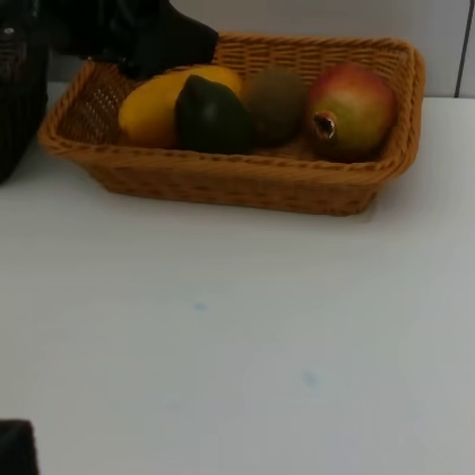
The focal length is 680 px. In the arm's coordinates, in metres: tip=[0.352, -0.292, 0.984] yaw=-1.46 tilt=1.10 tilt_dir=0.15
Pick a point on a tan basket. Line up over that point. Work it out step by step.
Tan basket: pixel (253, 187)
Going straight down, the gripper lands: below the picture
Offset right in the picture ≈ -0.020 m
Offset up in the picture ≈ 0.349 m
Picture right, in the arm's axes = (cos(yaw), sin(yaw)) = (cos(-1.46), sin(-1.46)) = (0.111, -0.994)
Picture up, in the arm's axes = (-sin(yaw), cos(yaw)) = (0.994, 0.111)
Move = offset right × picture right + offset up × picture up = -0.020 × (0.111, -0.994) + 0.349 × (0.994, 0.111) = (0.345, 0.059) m
New position = tip + move = (0.352, -0.292) + (0.345, 0.059) = (0.697, -0.233) m
Distance to move = √(0.345² + 0.059²) = 0.350 m
Already lined up (within 0.02 m)? 0.350 ≥ 0.02, so no
